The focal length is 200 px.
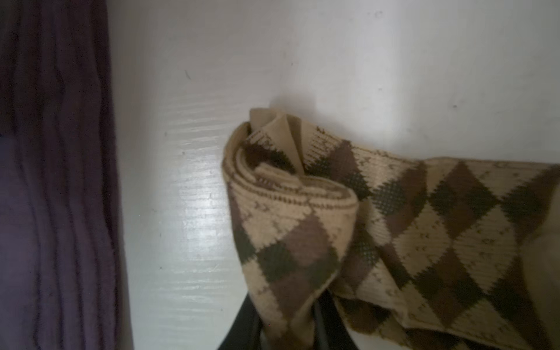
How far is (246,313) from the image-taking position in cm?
6.7

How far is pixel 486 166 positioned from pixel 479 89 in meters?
0.03

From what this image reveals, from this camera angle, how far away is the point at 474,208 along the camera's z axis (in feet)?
0.30

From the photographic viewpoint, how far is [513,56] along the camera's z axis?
0.09 metres

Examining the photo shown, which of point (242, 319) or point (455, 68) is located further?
point (455, 68)

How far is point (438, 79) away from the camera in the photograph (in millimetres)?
91

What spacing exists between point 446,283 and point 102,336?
0.19 m

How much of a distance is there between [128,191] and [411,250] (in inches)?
5.98

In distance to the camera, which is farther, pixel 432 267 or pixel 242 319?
pixel 432 267

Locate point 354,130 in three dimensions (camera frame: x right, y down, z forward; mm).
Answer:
(34, -18, 97)

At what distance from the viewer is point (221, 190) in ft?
0.35

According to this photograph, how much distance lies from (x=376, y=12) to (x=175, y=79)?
0.10 meters

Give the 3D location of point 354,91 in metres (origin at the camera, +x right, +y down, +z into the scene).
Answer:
(0.033, -0.035, 0.094)

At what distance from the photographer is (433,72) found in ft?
0.30

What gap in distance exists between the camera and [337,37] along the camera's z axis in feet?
0.30

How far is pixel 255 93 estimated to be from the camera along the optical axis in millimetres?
98

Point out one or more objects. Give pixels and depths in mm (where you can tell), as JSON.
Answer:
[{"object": "white table", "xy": [333, 60], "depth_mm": 93}, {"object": "argyle sock", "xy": [378, 230]}]
